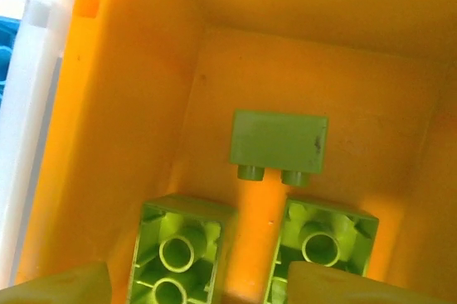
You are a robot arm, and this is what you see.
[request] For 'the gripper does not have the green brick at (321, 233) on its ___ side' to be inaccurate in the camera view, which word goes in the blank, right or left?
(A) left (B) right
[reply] (B) right
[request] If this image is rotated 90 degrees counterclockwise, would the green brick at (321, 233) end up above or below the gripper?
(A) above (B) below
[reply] (A) above
